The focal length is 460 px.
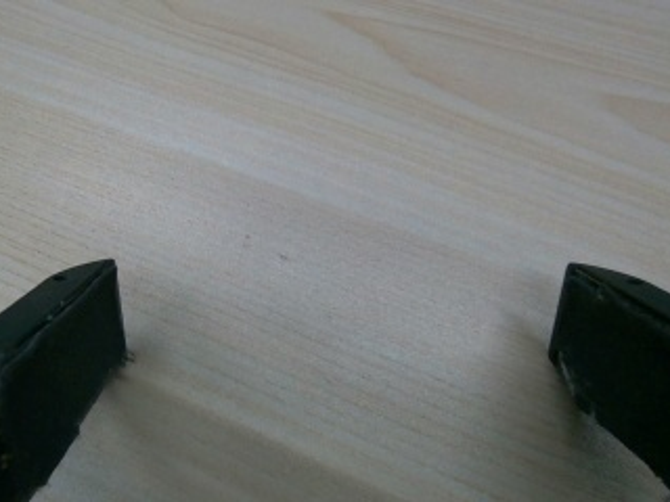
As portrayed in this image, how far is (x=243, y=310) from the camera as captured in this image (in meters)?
0.11

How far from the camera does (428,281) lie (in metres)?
0.11

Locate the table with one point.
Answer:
[323,157]

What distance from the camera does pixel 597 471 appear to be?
9.7 cm

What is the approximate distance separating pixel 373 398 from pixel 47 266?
8.4cm

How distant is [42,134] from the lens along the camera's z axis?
0.12 metres

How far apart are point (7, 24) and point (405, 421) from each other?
0.17 metres

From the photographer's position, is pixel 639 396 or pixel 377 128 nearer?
pixel 639 396

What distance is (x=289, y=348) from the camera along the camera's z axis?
0.10m

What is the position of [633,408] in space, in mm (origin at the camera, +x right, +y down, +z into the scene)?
(47, 25, 76)

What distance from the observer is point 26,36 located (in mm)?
142

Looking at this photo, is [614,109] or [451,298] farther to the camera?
[614,109]

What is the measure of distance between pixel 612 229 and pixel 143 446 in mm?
125

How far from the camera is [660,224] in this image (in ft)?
0.41

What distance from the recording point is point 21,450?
0.184ft

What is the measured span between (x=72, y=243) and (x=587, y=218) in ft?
0.44

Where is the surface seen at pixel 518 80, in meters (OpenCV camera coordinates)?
(0.057, -0.053, 0.148)

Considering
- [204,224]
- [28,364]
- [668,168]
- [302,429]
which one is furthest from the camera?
[668,168]
